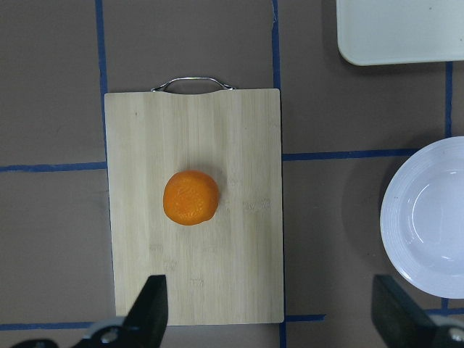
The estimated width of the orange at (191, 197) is 6.9 centimetres.
